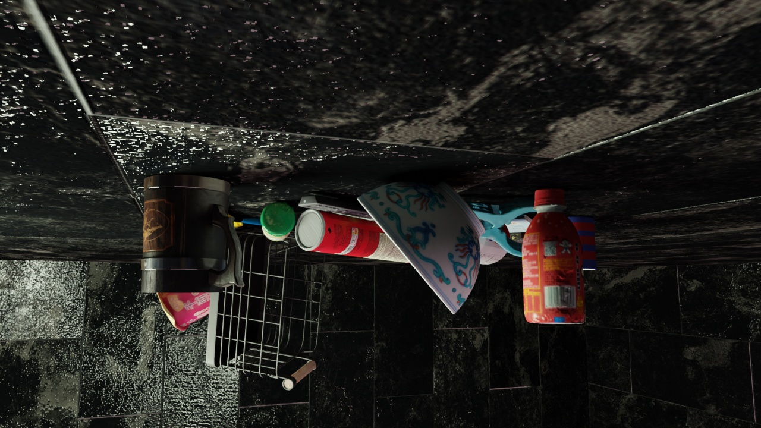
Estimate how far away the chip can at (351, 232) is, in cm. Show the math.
Edge pixels: (294, 236), (399, 250)
True size parallel to the image plane ≈ 14.0 cm
Size in the image = √((399 - 294)² + (250 - 236)²) = 106 px
Focal length ≈ 550 px
Distance = focal length · true size / size in the image = 550 · 14.0 / 106 = 72.6 cm
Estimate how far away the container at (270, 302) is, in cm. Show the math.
Edge pixels: (286, 241), (286, 389)
True size parallel to the image plane ≈ 23.3 cm
Size in the image = 389 - 241 = 148 px
Distance = focal length · true size / size in the image = 550 · 23.3 / 148 = 86.6 cm
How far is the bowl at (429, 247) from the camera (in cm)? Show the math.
Edge pixels: (362, 194), (459, 310)
True size parallel to the image plane ≈ 14.5 cm
Size in the image = √((459 - 362)² + (310 - 194)²) = 151 px
Distance = focal length · true size / size in the image = 550 · 14.5 / 151 = 52.8 cm
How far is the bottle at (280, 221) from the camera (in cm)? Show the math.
Edge pixels: (277, 201), (277, 241)
True size parallel to the image plane ≈ 5.1 cm
Size in the image = 241 - 201 = 40 px
Distance = focal length · true size / size in the image = 550 · 5.1 / 40 = 70.1 cm
